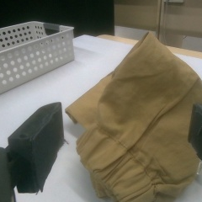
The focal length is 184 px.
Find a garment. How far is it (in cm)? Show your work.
Pixel: (141, 109)
Opposite edges: (91, 180), (200, 79)
Span in pixels = sqrt((200 - 91)^2 + (180 - 79)^2) = 149 px
Real span: about 15.4 cm
Distance from the camera = focal length * real span / span in pixels = 184 * 15.4 / 149 = 19.0 cm
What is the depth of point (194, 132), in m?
0.09
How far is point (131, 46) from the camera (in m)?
0.56
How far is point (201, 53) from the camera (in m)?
0.53
